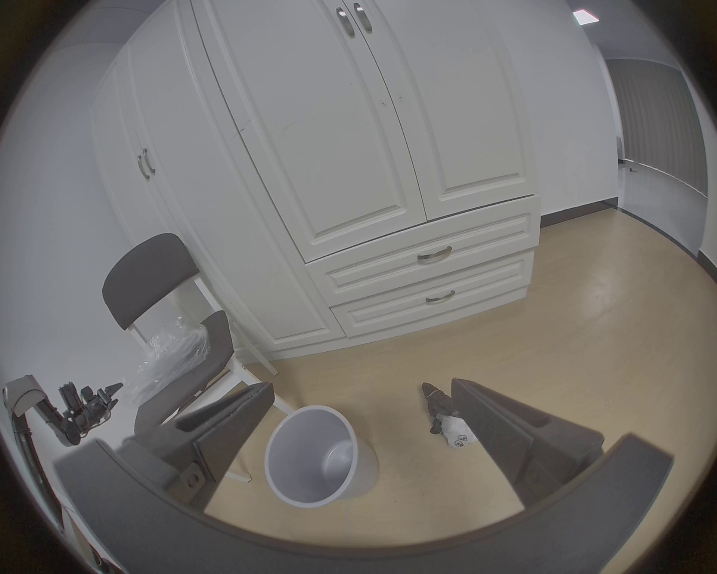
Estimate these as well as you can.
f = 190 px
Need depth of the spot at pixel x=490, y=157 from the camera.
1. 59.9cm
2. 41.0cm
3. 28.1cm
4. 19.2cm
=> 2
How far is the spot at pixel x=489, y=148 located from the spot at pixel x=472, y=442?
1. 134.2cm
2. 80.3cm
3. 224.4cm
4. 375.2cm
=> 2
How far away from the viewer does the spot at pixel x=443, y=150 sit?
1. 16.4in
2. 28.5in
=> 1
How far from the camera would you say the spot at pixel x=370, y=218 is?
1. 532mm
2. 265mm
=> 1
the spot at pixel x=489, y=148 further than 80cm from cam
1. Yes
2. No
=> 2
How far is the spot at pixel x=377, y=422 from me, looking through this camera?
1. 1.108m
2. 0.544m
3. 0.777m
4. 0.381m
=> 2
